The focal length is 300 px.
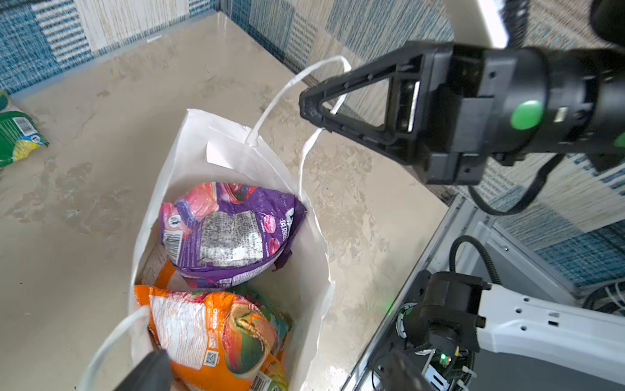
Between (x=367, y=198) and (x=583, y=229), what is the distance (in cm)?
37.8

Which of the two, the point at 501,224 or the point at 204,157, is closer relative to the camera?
the point at 204,157

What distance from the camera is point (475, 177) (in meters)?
0.178

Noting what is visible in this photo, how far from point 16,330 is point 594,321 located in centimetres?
65.8

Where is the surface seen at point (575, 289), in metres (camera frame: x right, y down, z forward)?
(0.516, 0.175, 0.673)

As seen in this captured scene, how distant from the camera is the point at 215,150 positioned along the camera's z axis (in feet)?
0.918

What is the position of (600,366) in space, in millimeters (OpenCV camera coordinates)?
(271, 153, 326)

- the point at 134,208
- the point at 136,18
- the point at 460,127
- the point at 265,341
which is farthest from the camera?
the point at 136,18

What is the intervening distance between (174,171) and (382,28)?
50.7 centimetres

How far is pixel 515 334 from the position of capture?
1.185 feet

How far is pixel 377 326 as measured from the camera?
502mm

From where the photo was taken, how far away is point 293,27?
0.710 m

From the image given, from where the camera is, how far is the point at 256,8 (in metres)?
0.744

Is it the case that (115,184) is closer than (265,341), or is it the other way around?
(265,341)

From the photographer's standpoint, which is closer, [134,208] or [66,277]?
[66,277]

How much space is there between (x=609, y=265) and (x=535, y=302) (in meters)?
0.374

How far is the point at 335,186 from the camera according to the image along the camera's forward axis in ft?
1.991

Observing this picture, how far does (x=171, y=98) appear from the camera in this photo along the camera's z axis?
0.578m

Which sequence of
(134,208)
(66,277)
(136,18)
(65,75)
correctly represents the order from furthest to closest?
(136,18) → (65,75) → (134,208) → (66,277)

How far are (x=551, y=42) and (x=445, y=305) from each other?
375mm

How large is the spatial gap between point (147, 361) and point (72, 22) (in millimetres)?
695

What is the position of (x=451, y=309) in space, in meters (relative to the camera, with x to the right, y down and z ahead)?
(0.167, 0.132, 0.394)

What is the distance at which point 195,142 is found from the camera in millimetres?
267
